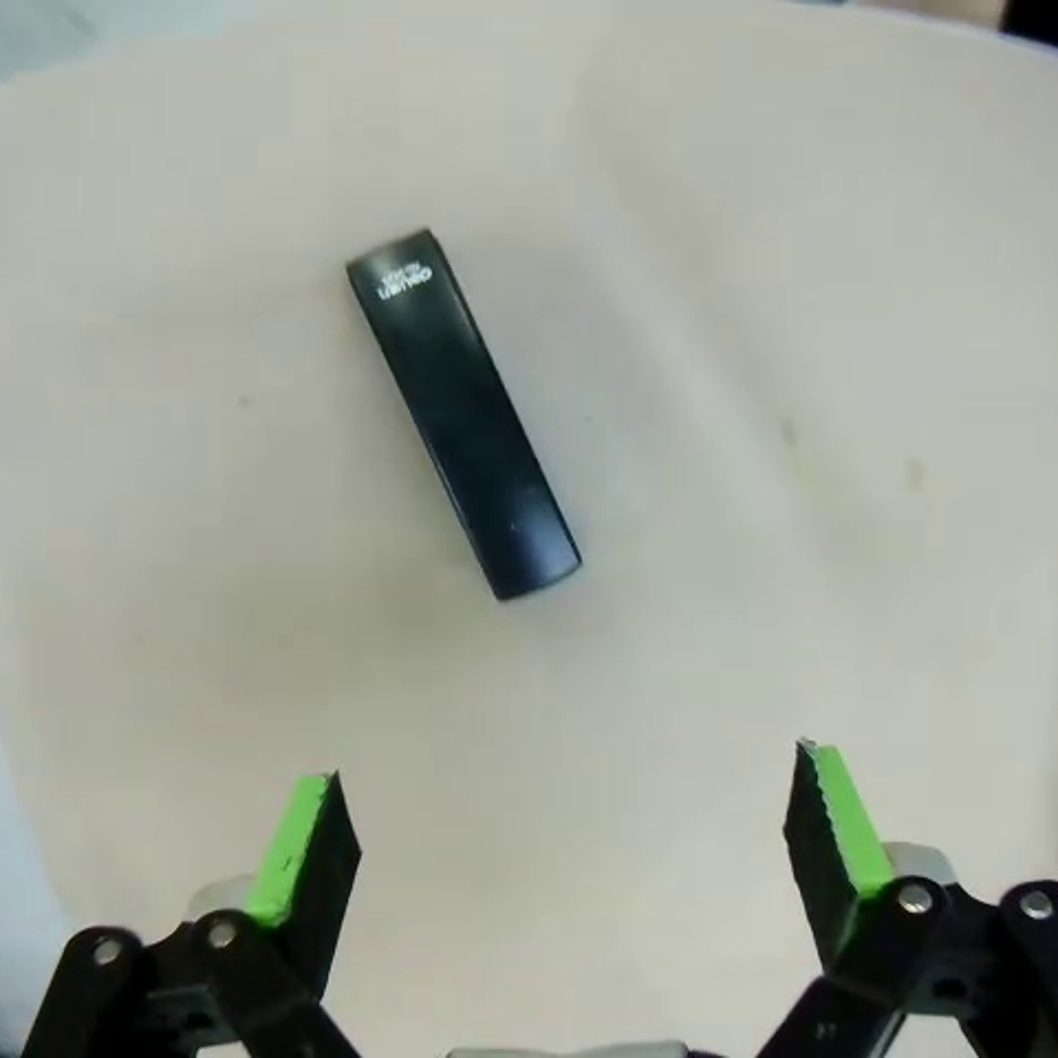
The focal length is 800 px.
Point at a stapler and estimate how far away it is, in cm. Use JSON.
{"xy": [461, 417], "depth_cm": 25.6}
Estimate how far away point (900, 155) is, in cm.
31.2
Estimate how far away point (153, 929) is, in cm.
26.8
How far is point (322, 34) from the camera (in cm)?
25.6
